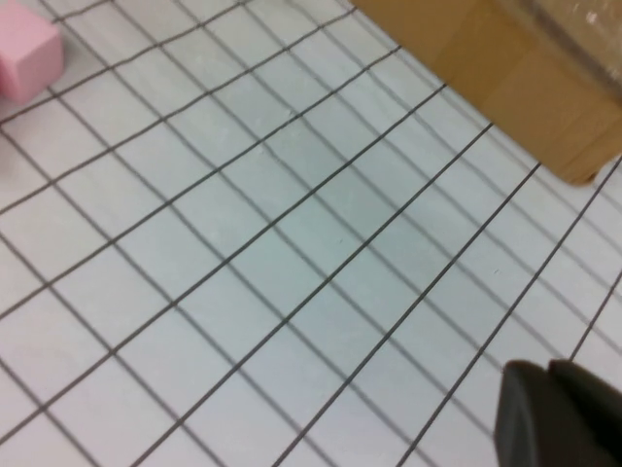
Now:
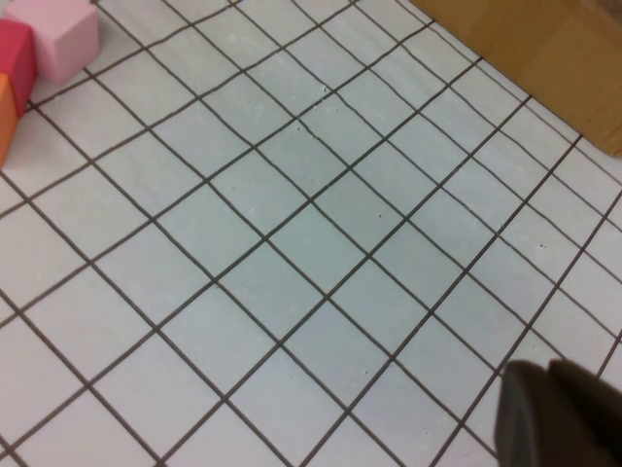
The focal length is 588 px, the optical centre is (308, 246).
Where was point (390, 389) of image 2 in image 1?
[344, 413]
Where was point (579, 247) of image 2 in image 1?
[534, 272]
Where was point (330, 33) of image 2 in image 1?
[298, 56]
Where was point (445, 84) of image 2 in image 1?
[409, 110]
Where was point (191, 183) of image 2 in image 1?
[153, 205]
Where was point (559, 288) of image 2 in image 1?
[513, 311]
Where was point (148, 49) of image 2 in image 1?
[113, 68]
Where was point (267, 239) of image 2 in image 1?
[228, 263]
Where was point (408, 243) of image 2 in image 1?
[367, 268]
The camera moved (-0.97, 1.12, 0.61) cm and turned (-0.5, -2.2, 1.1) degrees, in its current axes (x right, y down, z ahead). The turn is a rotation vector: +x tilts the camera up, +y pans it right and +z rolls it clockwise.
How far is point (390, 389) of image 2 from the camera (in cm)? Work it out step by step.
In image 1: (344, 413)
Lens distortion: small
Corrected for the turn = (344, 413) rotated by (0.5, 2.2, -1.1) degrees = (370, 407)
Parallax in x = 370 - 390 = -20 px
Pixels from centre = 370 - 308 = 62 px
Depth = (focal length × move right - pixels from centre × move ahead) / parallax = (588 × (-0.97) - 62 × 0.61) / (-20) = (-570.36 - 37.82) / (-20) = -608.18 / (-20) = 30.4 cm
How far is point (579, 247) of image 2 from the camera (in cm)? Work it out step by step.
In image 1: (534, 272)
Lens distortion: small
Corrected for the turn = (534, 272) rotated by (0.5, 2.2, -1.1) degrees = (561, 263)
Parallax in x = 561 - 579 = -18 px
Pixels from centre = 561 - 308 = 253 px
Depth = (focal length × move right - pixels from centre × move ahead) / parallax = (588 × (-0.97) - 253 × 0.61) / (-18) = (-570.36 - 154.33) / (-18) = -724.69 / (-18) = 40.3 cm
